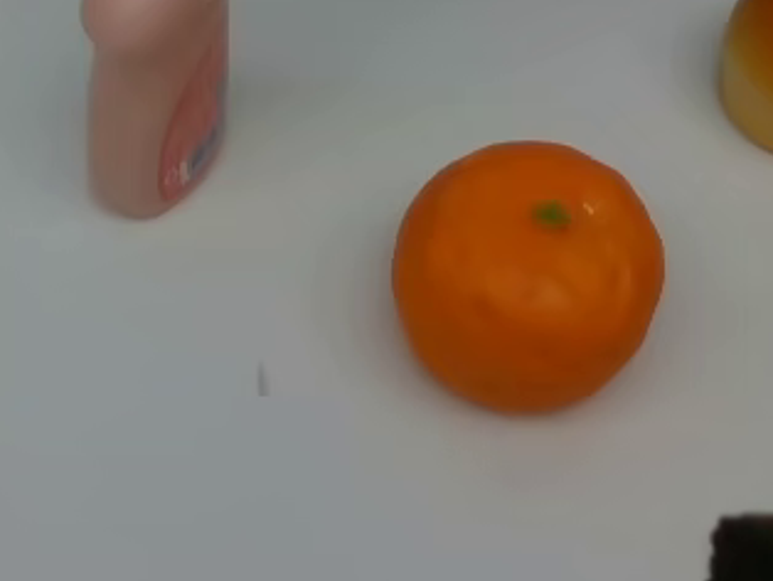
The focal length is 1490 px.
Prompt: To pick up the orange seen at <528, 249>, how wide is it across? Round it.
Response: about 3 inches

Prompt: The orange seen at <528, 249> to the pink bottle seen at <156, 1>, how far? Round it.
Response: about 5 inches

